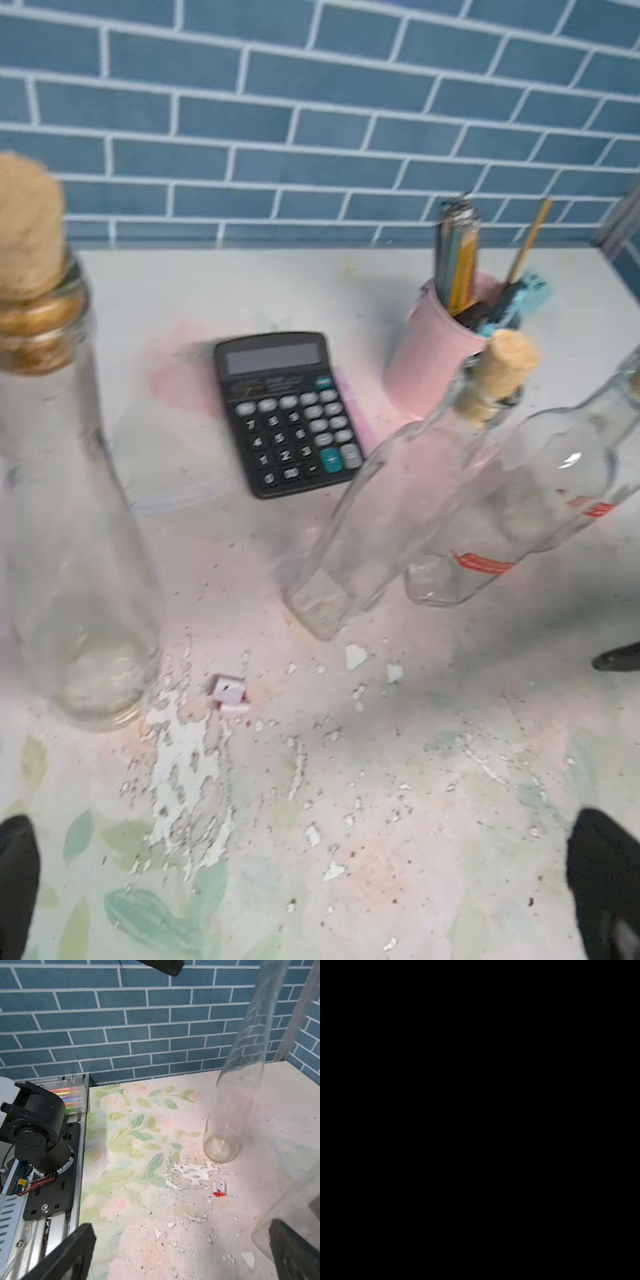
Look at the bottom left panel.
Relative to the gripper, how far over to the left or right is the tiny red-and-white paper scrap at pixel x=219, y=1187? Give it in cm.
=> right by 7.8
how far forward along the gripper's axis is the tiny red-and-white paper scrap at pixel x=219, y=1187 relative to the finger tips
Give it in cm. Just the number.
=> 18.9
